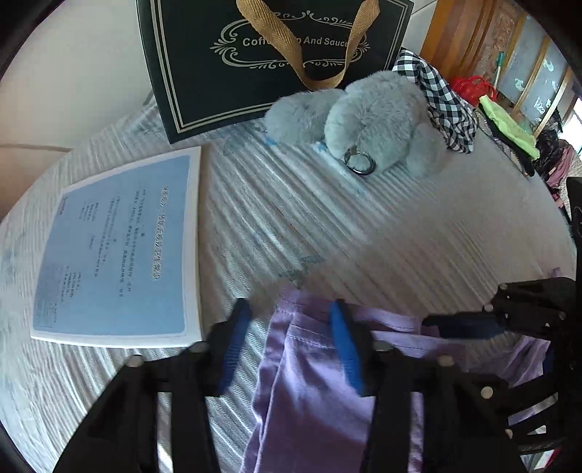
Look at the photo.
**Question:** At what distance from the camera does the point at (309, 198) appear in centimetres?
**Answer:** 16.8

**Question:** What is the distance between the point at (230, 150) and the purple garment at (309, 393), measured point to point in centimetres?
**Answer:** 19.8

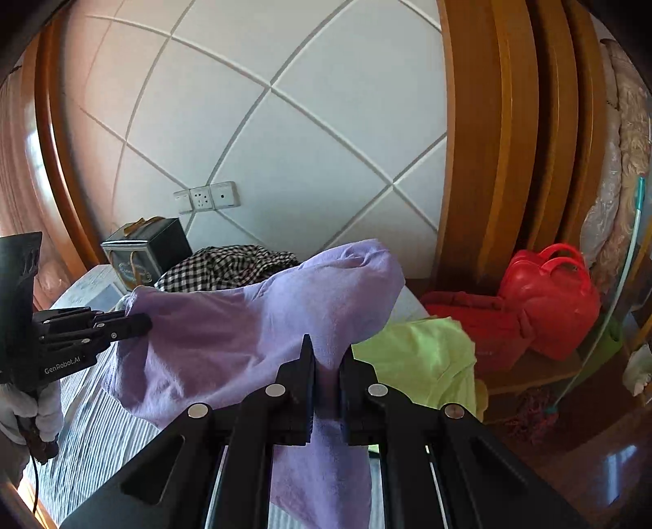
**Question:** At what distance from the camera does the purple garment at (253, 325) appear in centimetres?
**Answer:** 19.3

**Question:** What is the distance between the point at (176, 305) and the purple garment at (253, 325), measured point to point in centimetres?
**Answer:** 7.8

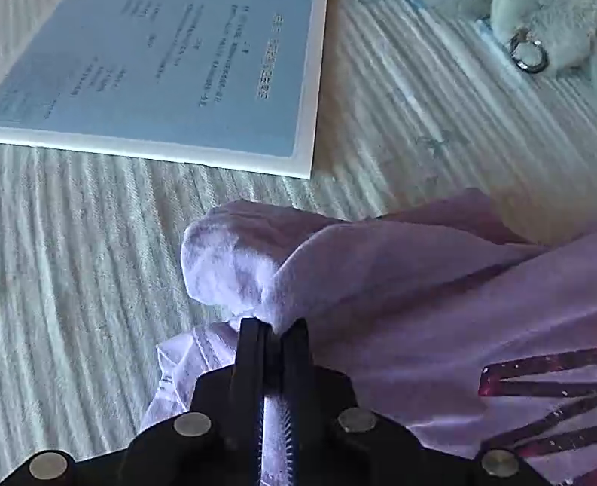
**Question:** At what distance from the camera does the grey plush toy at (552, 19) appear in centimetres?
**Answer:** 22.6

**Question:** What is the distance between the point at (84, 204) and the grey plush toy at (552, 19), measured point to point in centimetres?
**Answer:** 27.9

